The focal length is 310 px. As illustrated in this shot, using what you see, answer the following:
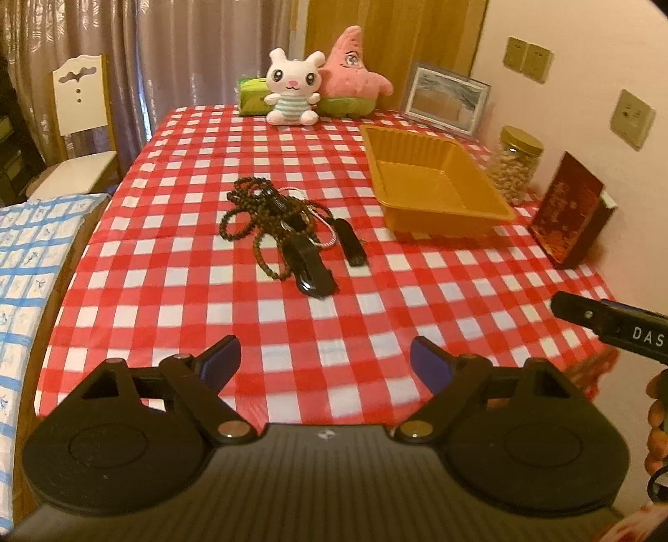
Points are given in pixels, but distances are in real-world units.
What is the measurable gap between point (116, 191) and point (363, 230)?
0.407 metres

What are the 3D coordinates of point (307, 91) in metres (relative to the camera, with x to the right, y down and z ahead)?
(-0.039, -0.373, 0.600)

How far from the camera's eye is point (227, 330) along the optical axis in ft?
0.951

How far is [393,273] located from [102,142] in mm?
1817

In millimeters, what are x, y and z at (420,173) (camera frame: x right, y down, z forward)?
(178, -172, 554)

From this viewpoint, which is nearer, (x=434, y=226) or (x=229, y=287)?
(x=229, y=287)

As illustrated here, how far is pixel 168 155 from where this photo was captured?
516 millimetres

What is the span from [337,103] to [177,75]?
115.9cm

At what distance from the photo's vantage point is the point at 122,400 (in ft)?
0.200

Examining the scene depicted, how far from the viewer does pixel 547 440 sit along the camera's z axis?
45 millimetres

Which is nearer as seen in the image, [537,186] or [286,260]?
[286,260]

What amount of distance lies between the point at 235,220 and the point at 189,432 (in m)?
0.378

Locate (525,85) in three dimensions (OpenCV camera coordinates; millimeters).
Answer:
(479, -431, 542)

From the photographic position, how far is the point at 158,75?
1.230 meters

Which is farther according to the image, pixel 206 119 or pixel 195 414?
pixel 206 119

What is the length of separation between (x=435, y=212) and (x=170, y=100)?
5.245ft

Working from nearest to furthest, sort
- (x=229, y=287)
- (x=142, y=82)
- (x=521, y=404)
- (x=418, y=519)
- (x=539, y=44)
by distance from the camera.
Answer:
1. (x=418, y=519)
2. (x=521, y=404)
3. (x=229, y=287)
4. (x=539, y=44)
5. (x=142, y=82)

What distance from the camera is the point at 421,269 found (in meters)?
0.378

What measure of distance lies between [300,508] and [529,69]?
0.837m

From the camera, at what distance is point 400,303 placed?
1.106ft

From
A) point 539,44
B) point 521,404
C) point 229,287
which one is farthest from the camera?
point 539,44

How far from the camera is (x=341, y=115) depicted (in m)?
0.710

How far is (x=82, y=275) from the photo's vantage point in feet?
0.992
